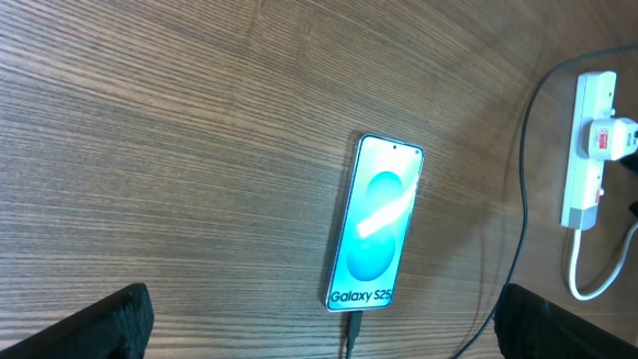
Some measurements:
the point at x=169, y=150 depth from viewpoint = 21.4 cm.
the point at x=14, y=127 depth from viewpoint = 17.7 cm.
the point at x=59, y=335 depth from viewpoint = 6.6 cm.
